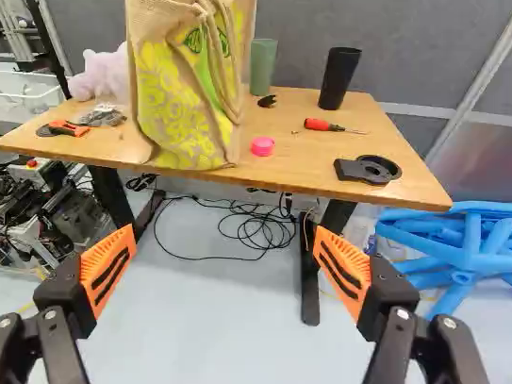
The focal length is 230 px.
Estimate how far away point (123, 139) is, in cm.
60.5
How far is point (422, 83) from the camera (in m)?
0.779
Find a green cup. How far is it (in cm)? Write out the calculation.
Position in the image: (263, 67)
Opposite edges: (250, 66), (273, 68)
Apparent span = √((273 − 250)² + (68 − 66)²) = 23 px
Physical span ≈ 7.8 cm
Depth = focal length × physical span / apparent span = 230 × 7.8 / 23 = 78.0 cm
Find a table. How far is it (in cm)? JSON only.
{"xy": [290, 158], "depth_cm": 53.8}
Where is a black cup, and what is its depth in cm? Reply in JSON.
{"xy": [338, 78], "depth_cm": 66.5}
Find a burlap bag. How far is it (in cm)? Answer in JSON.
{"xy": [182, 91], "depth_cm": 37.4}
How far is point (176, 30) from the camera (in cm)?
32.3
